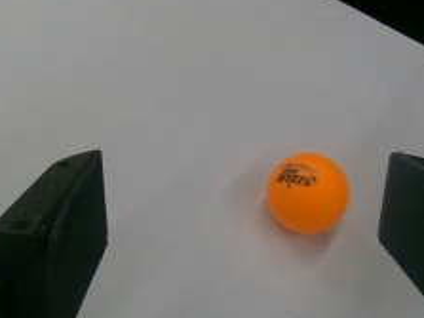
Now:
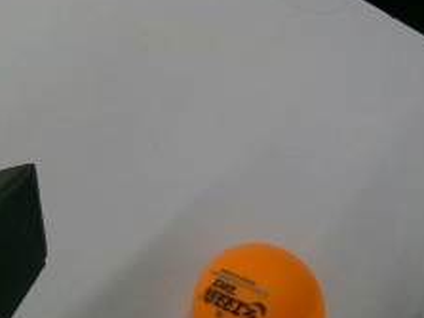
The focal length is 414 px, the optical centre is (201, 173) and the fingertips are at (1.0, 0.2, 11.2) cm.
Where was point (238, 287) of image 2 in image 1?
[299, 169]
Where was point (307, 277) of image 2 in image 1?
[338, 167]
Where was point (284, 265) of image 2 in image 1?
[324, 161]
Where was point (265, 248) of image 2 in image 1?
[312, 153]
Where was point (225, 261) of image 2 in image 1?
[288, 161]
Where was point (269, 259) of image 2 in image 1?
[315, 158]
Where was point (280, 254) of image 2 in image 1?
[321, 156]
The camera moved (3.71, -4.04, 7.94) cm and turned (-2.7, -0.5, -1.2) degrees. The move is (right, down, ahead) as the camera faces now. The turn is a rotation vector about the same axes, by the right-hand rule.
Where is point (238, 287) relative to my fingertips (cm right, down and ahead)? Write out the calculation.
In image 1: (299, 169)
Lens distortion: small
Without the rotation = (299, 169) rotated by (2.7, 0.5, 1.2) degrees = (303, 152)
Parallax in y = 152 − 287 = -135 px
Pixels from centre = 152 − 173 = -21 px
Depth = (focal length × move down − pixels from centre × move ahead) / parallax = (414 × (-4.04) − (-21) × 7.94) / (-135) = (-1672.56 − (-166.74)) / (-135) = -1505.82 / (-135) = 11.2 cm
Right of the camera = (x − centre x) × depth / focal length = (238 − 201) × 11.2 / 414 = 1.0 cm
Down from the camera = (y − centre y) × depth / focal length = (287 − 173) × 11.2 / 414 = 3.1 cm
Offset = (right, down, depth) − fingertips = (1.0, 3.1, 11.2) − (1.0, 0.2, 11.2) = (0.0, 2.9, 0.0) cm
Would closing now pinch that exact spot? no
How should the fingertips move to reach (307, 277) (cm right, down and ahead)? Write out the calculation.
In image 1: (338, 167)
Lens distortion: small
Without the rotation = (338, 167) rotated by (2.7, 0.5, 1.2) degrees = (343, 150)
Parallax in y = 150 − 277 = -127 px
Pixels from centre = 150 − 173 = -23 px
Depth = (focal length × move down − pixels from centre × move ahead) / parallax = (414 × (-4.04) − (-23) × 7.94) / (-127) = (-1672.56 − (-182.62)) / (-127) = -1489.94 / (-127) = 11.7 cm
Right of the camera = (x − centre x) × depth / focal length = (307 − 201) × 11.7 / 414 = 3.0 cm
Down from the camera = (y − centre y) × depth / focal length = (277 − 173) × 11.7 / 414 = 2.9 cm
Offset = (right, down, depth) − fingertips = (3.0, 2.9, 11.7) − (1.0, 0.2, 11.2) = (2.0, 2.7, 0.5) cm
Would closing now pinch that exact spot? no
